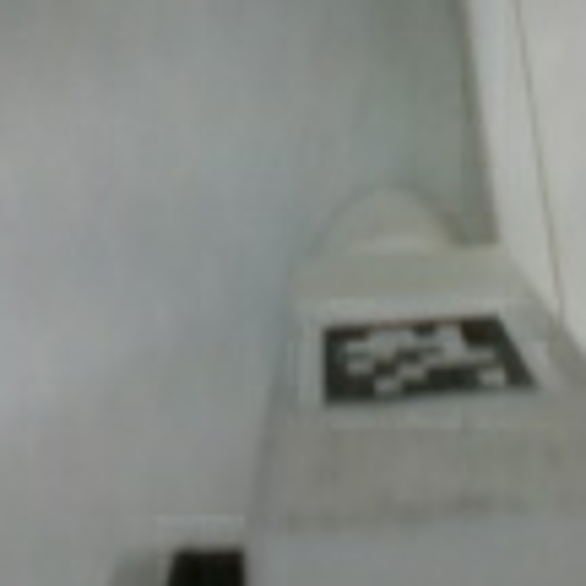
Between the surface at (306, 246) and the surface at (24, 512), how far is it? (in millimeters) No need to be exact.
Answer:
58 millimeters
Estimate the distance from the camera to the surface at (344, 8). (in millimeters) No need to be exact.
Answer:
144 millimeters
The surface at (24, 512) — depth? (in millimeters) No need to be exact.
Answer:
163 millimeters
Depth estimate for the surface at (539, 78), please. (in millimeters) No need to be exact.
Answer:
116 millimeters
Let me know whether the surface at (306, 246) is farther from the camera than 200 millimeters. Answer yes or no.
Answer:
no
